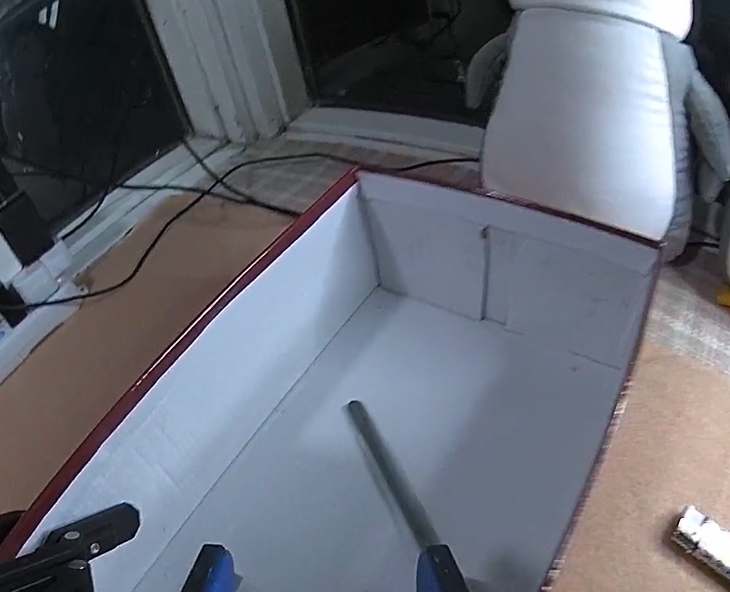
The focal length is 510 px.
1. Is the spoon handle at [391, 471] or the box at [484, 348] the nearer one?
The spoon handle
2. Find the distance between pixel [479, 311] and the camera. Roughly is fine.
13 inches
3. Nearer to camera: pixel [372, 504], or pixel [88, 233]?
Pixel [372, 504]
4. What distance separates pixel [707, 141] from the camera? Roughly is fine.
12 inches
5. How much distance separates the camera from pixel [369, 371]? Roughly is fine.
13 inches
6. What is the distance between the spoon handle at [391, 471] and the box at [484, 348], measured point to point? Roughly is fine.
4 inches
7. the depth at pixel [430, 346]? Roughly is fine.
13 inches
